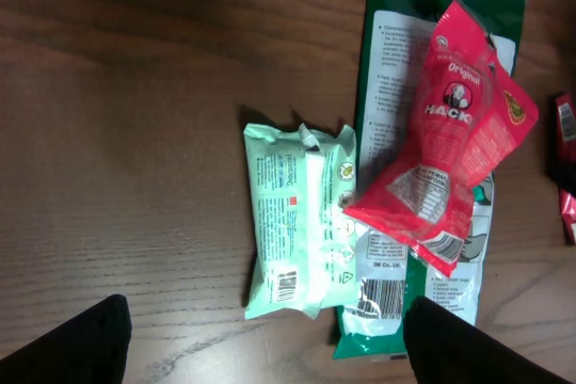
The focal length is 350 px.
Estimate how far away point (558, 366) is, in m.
0.357
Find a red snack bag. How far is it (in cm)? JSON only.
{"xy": [474, 111], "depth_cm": 21.1}
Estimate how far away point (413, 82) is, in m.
0.254
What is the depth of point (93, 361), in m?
0.079
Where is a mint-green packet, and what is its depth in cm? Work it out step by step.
Position in the image: (301, 161)
Edges: (300, 127), (301, 309)
Size in pixels = sqrt((301 - 300)**2 + (309 - 127)**2) = 182 px
Physical size ~ 12.6 cm
Distance from the camera = focal length * physical size / size in pixels = 350 * 12.6 / 182 = 24.2 cm
